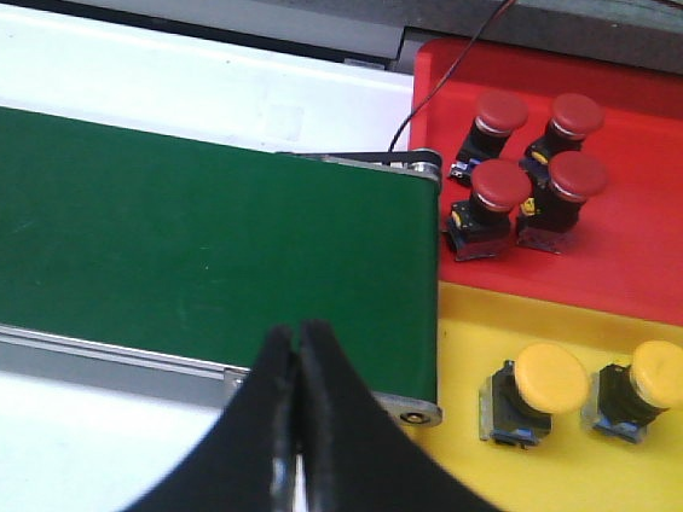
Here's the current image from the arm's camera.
Query: Say whether I should move up or down, in my camera's view, to point at the yellow tray @ column 579, row 469.
Result: Shift down, then it points at the yellow tray @ column 579, row 469.
Query: hmm, the yellow tray @ column 579, row 469... left of my hand or right?
Result: My answer: right.
Query: How far past the fingertips, in the pointing direction, is the red tray @ column 623, row 267? In inches, please.
Result: Something like 11.8 inches.
Query: How big is the gap between the gripper tips and the red button @ column 502, row 185? In inches, please.
Result: I estimate 11.7 inches.
Query: Does the TCP fall short of the yellow tray @ column 579, row 469 after 3 inches along its heading?
Result: yes
Query: Sideways move to line up with the red tray @ column 623, row 267, please. In inches, please.
Result: Something like 9.3 inches right.
